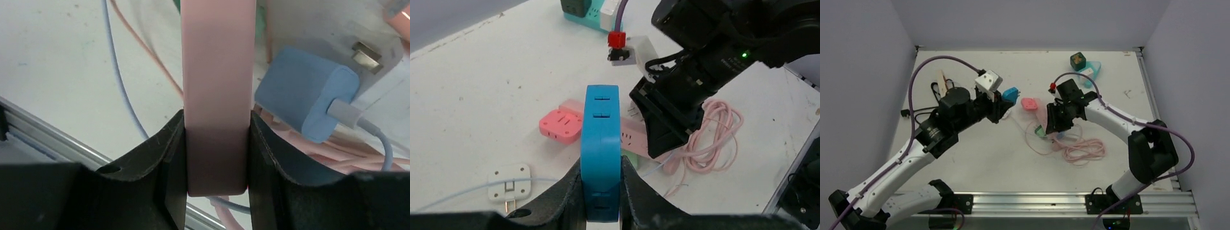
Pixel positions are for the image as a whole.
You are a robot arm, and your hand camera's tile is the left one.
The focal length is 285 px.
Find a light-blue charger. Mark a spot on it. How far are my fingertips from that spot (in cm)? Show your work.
Where the fingertips would meet: pixel (218, 116), depth ~ 14.9 cm
Light-blue charger: pixel (309, 96), depth ~ 14.7 cm
Ahead = object depth - fingertip depth = 14.7 - 14.9 = -0.2 cm
Right of the fingertips ~ 4.7 cm
Down from the fingertips ~ -1.1 cm
Distance = sqrt(ahead**2 + right**2 + down**2) = sqrt((-0.2)**2 + 4.7**2 + (-1.1)**2) = 4.8 cm
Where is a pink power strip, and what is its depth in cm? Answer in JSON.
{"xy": [218, 35], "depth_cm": 9.9}
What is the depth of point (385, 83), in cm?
14.2
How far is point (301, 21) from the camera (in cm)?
17.3
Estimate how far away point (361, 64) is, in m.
0.155
